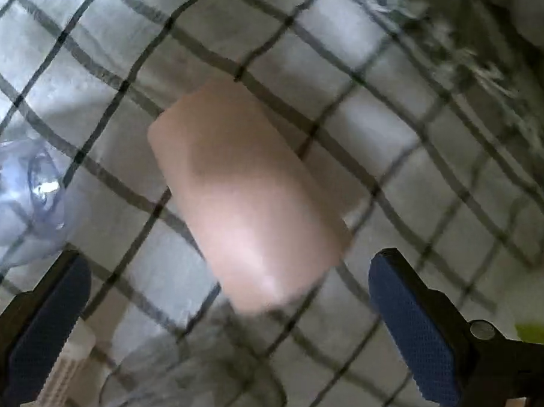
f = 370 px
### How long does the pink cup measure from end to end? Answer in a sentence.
My estimate is 11.6 centimeters.

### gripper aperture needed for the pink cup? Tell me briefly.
Maybe 7.0 centimeters.

